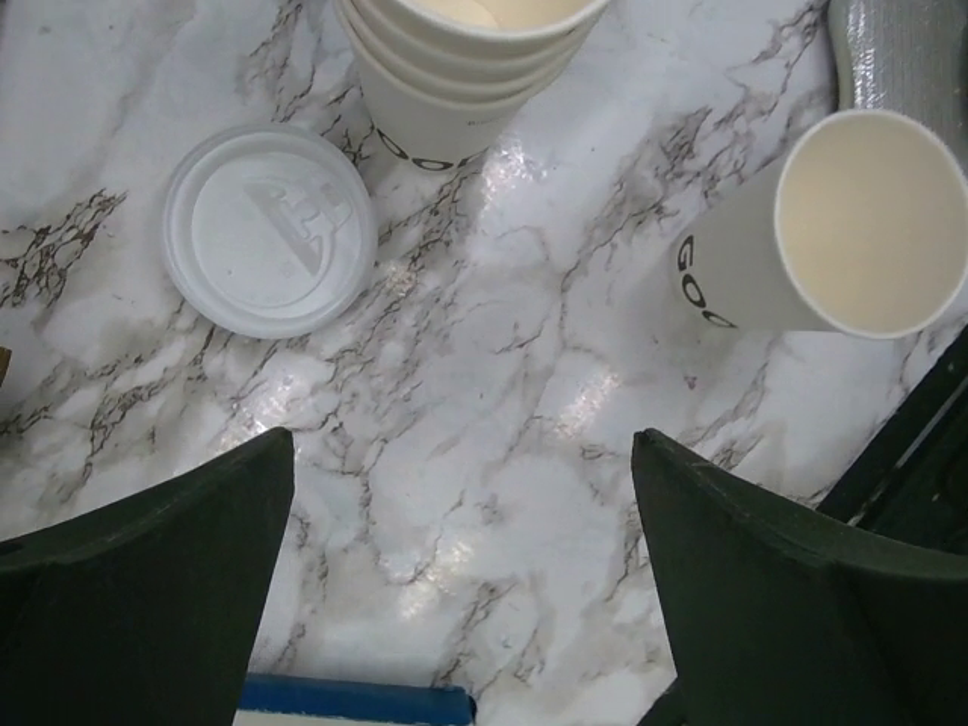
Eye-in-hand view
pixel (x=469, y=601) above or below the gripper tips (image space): Below
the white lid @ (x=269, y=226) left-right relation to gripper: Left
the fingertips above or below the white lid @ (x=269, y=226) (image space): Below
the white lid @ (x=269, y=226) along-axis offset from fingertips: 0.142m
